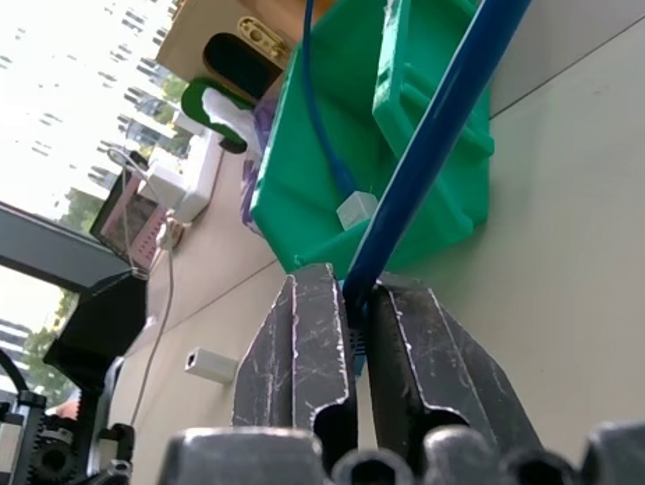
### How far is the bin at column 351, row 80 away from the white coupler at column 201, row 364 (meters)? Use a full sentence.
The Euclidean distance from the bin at column 351, row 80 to the white coupler at column 201, row 364 measures 0.241 metres.

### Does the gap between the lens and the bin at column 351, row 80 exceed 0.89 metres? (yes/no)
No

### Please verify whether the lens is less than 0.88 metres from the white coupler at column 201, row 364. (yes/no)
Yes

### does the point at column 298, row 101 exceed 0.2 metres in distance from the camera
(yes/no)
Yes

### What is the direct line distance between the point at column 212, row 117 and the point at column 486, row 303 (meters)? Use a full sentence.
The segment joining the point at column 212, row 117 and the point at column 486, row 303 has a length of 0.289 metres.

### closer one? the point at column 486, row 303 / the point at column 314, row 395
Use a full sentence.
In the comparison between the point at column 486, row 303 and the point at column 314, row 395, the closer to the camera is the point at column 314, row 395.

